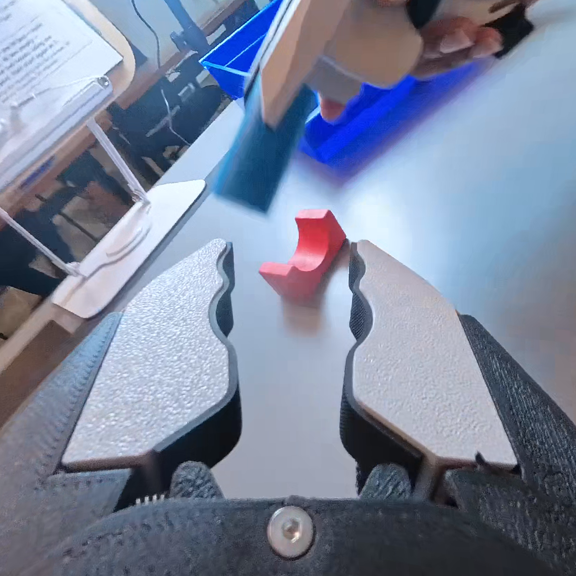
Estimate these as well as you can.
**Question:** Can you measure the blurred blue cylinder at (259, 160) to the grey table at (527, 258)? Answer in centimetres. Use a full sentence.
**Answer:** A string stretched from the blurred blue cylinder at (259, 160) to the grey table at (527, 258) would measure 14.8cm.

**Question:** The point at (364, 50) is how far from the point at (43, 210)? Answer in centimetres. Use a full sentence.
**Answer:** The actual distance between the point at (43, 210) and the point at (364, 50) is close to 174.4cm.

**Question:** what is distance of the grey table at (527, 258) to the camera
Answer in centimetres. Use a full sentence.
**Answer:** The grey table at (527, 258) sits 19.7cm from the camera.

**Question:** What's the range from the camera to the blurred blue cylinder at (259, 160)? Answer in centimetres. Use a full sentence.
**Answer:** The camera is separated from the blurred blue cylinder at (259, 160) by 16.6cm.

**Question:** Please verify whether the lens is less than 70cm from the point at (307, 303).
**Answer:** yes

